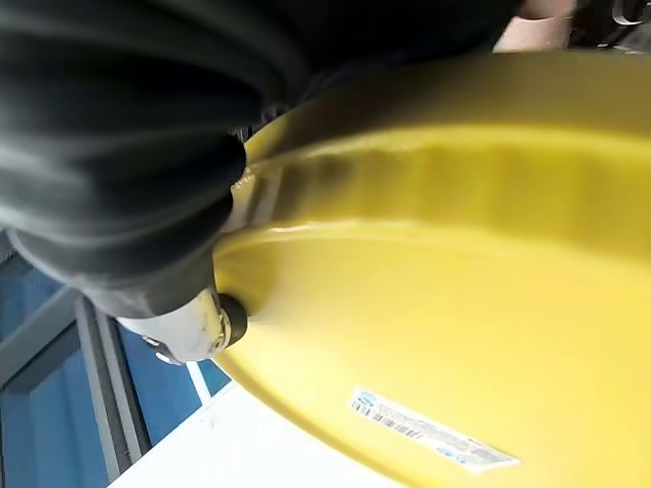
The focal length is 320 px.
From the camera, how far is the surface at (620, 233)? A rough figure will do.
Roughly 5 cm
Length of the straight line joining the surface at (80, 267) and the surface at (254, 279)? A rough figure will do.
Roughly 8 cm
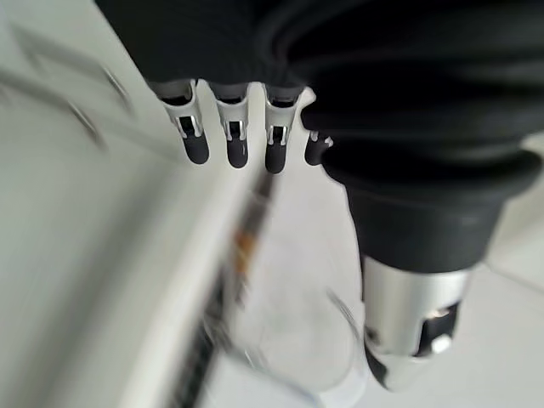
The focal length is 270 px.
From the camera, how far is the surface at (288, 316)? A rough figure will do.
Roughly 76 cm
Length of the straight line joining the surface at (478, 158) and the surface at (354, 271)? A rough figure will do.
Roughly 88 cm
